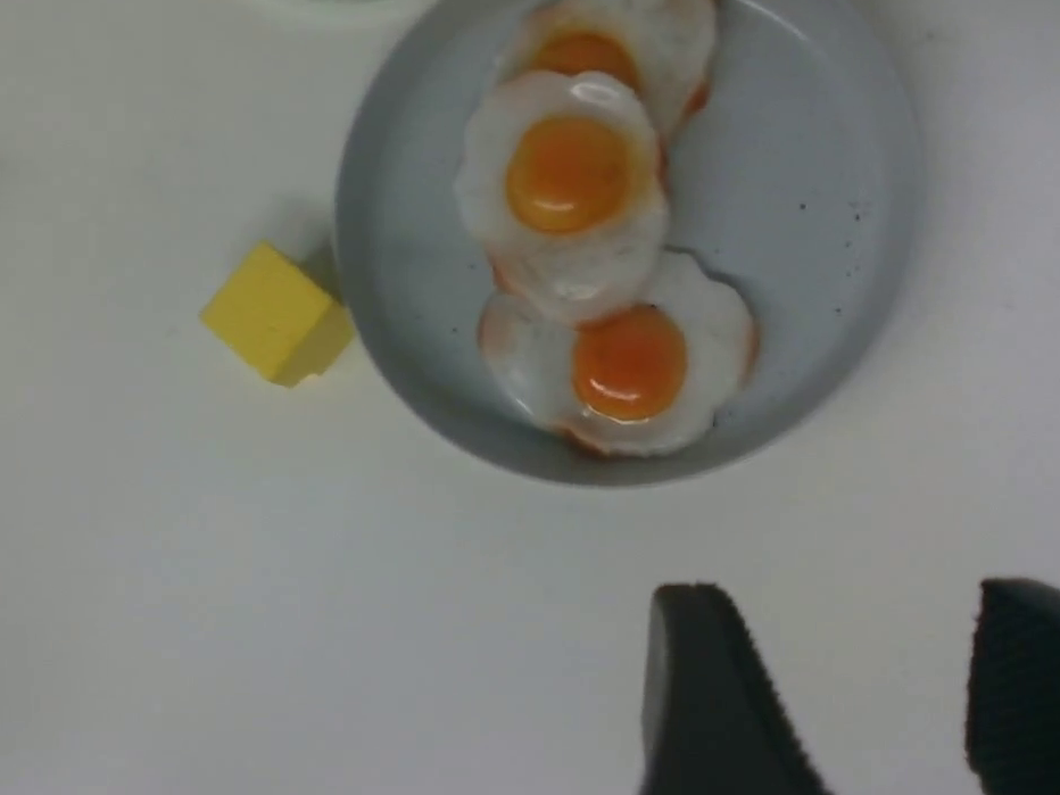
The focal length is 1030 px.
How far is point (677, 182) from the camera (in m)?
0.35
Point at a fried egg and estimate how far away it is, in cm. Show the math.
Position in the image: (621, 381)
Endpoints: (503, 392), (756, 331)
Size in the image = √((756 − 503)² + (392 − 331)²) = 260 px
True size ≈ 8.5 cm
Distance from the camera = focal length × true size / size in the image = 1030 × 8.5 / 260 = 33.7 cm
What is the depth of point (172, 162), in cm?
40.6
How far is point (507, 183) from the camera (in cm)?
35.0
